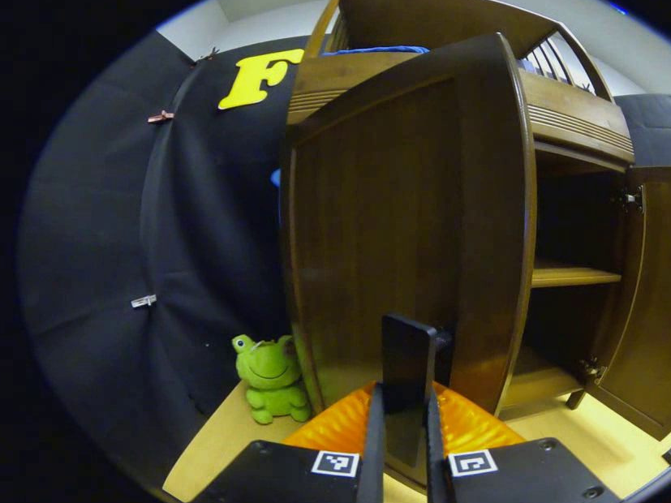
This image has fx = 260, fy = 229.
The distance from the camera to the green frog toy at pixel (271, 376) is 45.9 cm.
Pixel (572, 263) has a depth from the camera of 36.2 cm.
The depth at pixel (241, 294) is 81.6 cm.
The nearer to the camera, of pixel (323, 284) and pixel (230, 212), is pixel (323, 284).
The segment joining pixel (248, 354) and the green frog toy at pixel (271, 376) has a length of 6.6 cm.
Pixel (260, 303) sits 82.0 cm from the camera.
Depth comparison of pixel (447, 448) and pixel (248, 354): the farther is pixel (248, 354).
